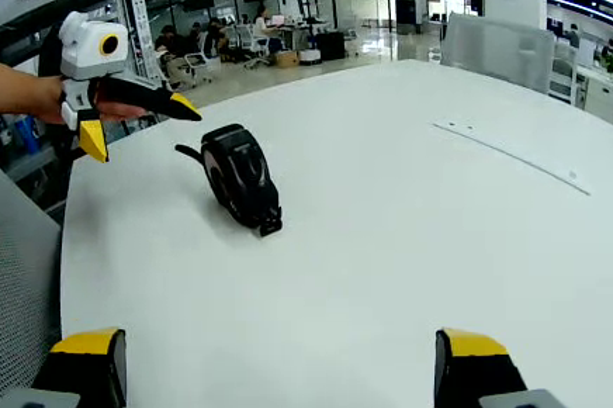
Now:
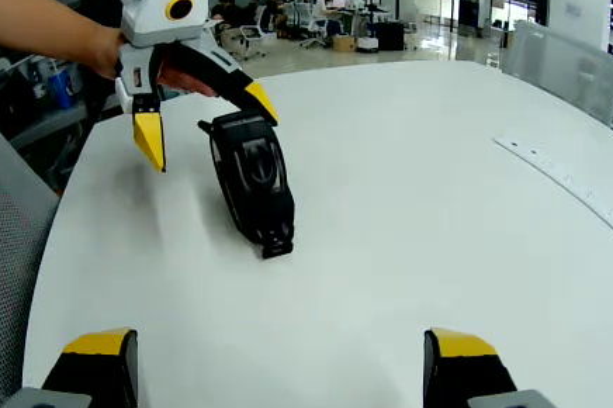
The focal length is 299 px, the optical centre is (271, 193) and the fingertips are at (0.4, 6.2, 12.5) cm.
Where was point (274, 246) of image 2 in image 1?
[268, 225]
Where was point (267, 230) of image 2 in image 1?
[260, 213]
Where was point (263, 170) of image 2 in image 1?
[253, 167]
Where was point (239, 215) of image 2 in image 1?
[236, 206]
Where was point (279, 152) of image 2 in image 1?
[260, 153]
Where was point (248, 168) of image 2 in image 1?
[241, 166]
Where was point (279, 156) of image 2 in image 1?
[261, 156]
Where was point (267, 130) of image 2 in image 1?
[249, 137]
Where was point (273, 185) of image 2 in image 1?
[260, 178]
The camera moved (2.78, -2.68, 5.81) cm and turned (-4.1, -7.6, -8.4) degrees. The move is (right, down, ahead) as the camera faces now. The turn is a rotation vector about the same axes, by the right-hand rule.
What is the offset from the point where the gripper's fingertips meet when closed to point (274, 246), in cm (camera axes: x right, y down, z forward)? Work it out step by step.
In image 1: (268, 225)
Lens distortion: small
Corrected for the turn = (268, 225) rotated by (4.1, 7.6, 8.4) degrees = (305, 206)
Parallax in y = 206 - 246 = -40 px
Pixels from centre = 206 - 193 = 13 px
Depth = (focal length · move down - pixels from centre · move ahead) / parallax = (299 · (-2.68) - 13 · 5.81) / (-40) = (-801.32 - 75.53) / (-40) = -876.85 / (-40) = 21.9 cm
Right of the camera = (x - centre x) · depth / focal length = (274 - 271) · 21.9 / 299 = 0.2 cm
Down from the camera = (y - centre y) · depth / focal length = (246 - 193) · 21.9 / 299 = 3.9 cm
From the fingertips = (right, down, depth) - fingertips = (0.2, 3.9, 21.9) - (0.4, 6.2, 12.5) = (-0.2, -2.3, 9.4) cm
Is that point where the fingertips would close? no
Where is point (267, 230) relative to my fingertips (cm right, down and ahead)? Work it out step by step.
In image 1: (260, 213)
Lens distortion: small
Corrected for the turn = (260, 213) rotated by (4.1, 7.6, 8.4) degrees = (298, 193)
Parallax in y = 193 - 230 = -37 px
Pixels from centre = 193 - 193 = 0 px
Depth = (focal length · move down - pixels from centre · move ahead) / parallax = (299 · (-2.68) - 0 · 5.81) / (-37) = (-801.32 - 0) / (-37) = -801.32 / (-37) = 21.7 cm
Right of the camera = (x - centre x) · depth / focal length = (267 - 271) · 21.7 / 299 = -0.3 cm
Down from the camera = (y - centre y) · depth / focal length = (230 - 193) · 21.7 / 299 = 2.7 cm
From the fingertips = (right, down, depth) - fingertips = (-0.3, 2.7, 21.7) - (0.4, 6.2, 12.5) = (-0.7, -3.5, 9.2) cm
Is that point where the fingertips would close? no
